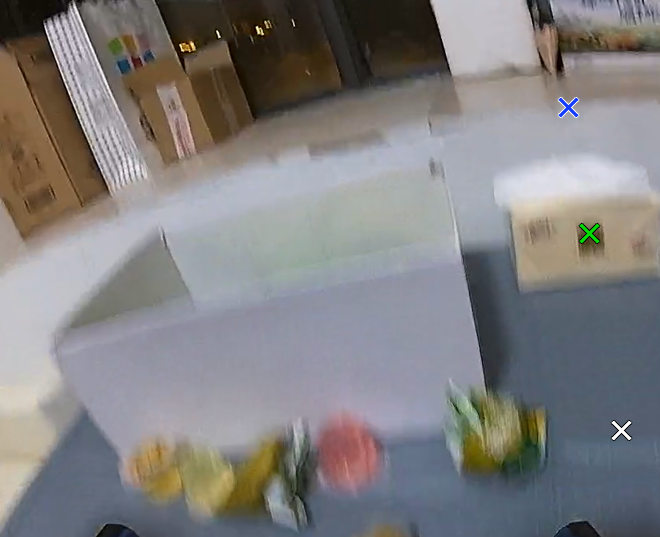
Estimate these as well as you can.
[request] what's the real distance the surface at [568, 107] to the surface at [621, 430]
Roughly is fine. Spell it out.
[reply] Thirty-six centimetres.
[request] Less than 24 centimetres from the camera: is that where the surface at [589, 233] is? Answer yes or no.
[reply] No.
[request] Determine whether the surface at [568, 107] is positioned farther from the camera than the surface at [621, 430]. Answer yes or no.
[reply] Yes.
